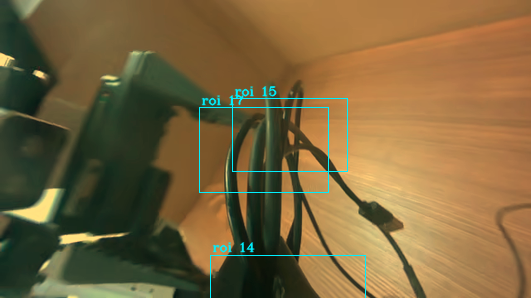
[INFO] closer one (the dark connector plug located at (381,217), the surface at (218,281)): The surface at (218,281)
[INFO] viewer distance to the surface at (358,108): 26 inches
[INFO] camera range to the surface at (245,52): 41 inches
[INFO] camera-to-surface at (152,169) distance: 8 inches
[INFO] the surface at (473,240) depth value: 13 inches
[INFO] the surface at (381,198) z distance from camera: 18 inches
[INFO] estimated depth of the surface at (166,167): 38 inches
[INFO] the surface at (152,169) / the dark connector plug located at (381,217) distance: 15 inches
